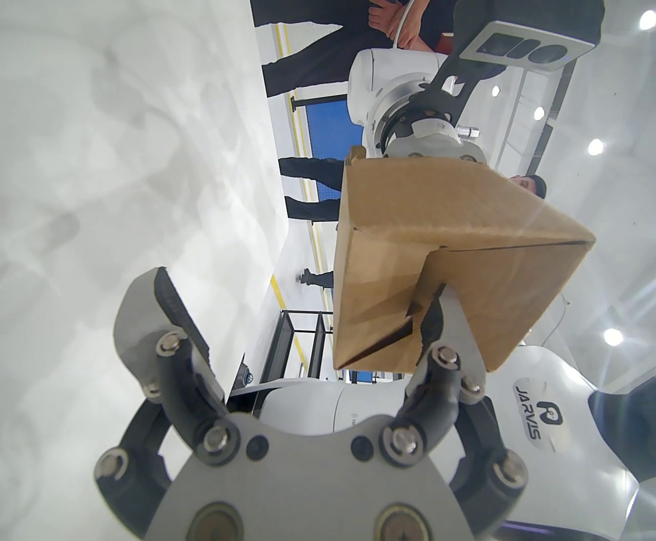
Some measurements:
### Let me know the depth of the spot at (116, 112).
around 0.183m

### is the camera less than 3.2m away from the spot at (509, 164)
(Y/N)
N

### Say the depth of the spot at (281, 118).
around 2.367m

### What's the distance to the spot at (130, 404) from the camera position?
around 0.199m

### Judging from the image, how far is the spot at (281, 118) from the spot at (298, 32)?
around 0.873m

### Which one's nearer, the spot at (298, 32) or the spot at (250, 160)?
the spot at (250, 160)

